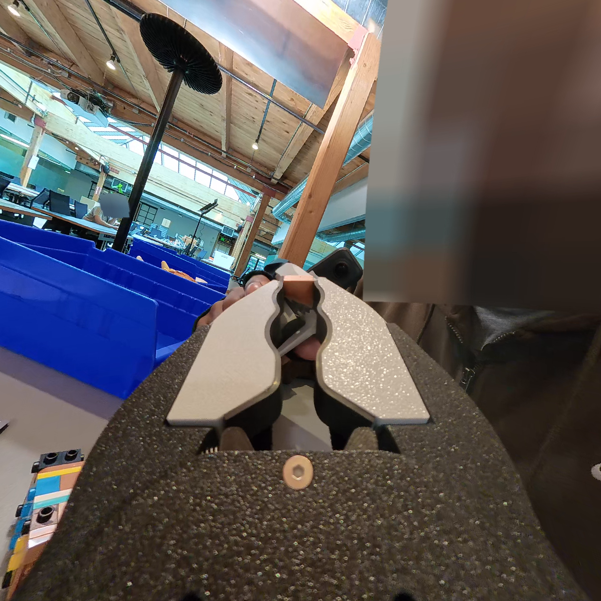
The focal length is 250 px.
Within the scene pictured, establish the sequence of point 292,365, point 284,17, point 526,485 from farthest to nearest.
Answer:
point 284,17
point 292,365
point 526,485

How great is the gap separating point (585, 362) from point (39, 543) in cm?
32.6

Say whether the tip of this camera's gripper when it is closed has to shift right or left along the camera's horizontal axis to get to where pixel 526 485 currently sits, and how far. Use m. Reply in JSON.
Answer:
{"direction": "right", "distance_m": 0.163}

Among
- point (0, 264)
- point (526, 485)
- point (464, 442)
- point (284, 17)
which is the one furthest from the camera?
point (284, 17)

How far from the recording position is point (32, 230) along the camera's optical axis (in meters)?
0.346

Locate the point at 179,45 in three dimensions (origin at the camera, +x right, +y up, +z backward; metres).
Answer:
(-0.595, 1.255, -1.240)

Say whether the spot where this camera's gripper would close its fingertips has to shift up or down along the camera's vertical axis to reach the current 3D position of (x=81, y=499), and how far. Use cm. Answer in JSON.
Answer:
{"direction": "down", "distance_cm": 4.9}

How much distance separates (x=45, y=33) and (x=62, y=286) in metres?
6.709

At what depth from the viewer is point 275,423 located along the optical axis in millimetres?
298

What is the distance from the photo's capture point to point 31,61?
4.308 m

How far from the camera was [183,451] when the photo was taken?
0.057 m

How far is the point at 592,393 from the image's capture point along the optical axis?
0.176 m

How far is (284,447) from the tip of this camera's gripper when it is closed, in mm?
202

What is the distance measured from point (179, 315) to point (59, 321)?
19.2 cm

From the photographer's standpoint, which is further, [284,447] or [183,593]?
[284,447]

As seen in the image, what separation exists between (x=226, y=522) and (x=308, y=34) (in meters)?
2.746

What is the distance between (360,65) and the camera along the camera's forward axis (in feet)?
5.924

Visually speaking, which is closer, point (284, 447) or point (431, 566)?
point (431, 566)

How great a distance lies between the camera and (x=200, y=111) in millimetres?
4707

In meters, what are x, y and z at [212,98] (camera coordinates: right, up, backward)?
(-1.483, 3.407, -4.245)

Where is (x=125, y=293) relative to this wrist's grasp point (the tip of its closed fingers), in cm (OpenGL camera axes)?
(-15.3, -0.3, -7.8)

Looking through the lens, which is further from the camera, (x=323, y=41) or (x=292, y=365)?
(x=323, y=41)

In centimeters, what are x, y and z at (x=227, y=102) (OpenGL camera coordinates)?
(-111.9, 301.9, -384.5)

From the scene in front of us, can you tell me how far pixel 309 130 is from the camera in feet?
12.181

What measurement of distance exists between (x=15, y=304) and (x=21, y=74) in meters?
7.640

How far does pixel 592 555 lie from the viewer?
0.488 ft

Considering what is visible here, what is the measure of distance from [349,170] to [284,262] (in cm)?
502.9
